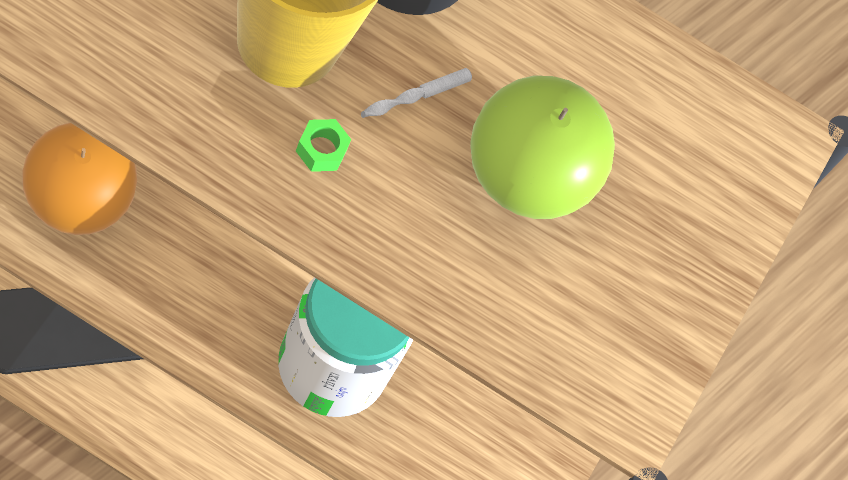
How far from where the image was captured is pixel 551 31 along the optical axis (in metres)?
1.16

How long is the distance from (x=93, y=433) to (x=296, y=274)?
301 mm

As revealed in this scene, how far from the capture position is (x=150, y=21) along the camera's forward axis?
1110mm

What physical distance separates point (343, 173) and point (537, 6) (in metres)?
0.17

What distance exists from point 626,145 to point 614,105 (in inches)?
1.03

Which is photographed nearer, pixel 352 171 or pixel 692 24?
pixel 352 171

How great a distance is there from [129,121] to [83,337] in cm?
54.2

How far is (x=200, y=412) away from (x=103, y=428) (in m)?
0.08

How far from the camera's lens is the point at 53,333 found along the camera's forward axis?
1.59m

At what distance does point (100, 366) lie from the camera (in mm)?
1595

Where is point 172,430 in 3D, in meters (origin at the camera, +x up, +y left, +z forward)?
(-0.154, 0.204, 1.587)

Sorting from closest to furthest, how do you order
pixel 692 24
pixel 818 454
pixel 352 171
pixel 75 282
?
pixel 352 171 → pixel 75 282 → pixel 818 454 → pixel 692 24

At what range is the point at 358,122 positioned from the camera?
111.3 cm

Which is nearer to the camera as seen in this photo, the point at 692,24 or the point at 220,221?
the point at 220,221

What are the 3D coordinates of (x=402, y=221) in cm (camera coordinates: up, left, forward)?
(1.0, 1.2, 109.5)

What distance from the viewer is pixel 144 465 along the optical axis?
157.1 centimetres

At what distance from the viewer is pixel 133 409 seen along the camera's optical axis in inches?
62.49

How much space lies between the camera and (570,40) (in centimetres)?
116.5

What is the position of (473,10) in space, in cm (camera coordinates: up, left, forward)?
(13.6, -2.9, 115.9)

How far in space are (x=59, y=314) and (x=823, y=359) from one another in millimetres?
671

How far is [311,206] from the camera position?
1.09 m

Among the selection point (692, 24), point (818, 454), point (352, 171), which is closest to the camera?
point (352, 171)
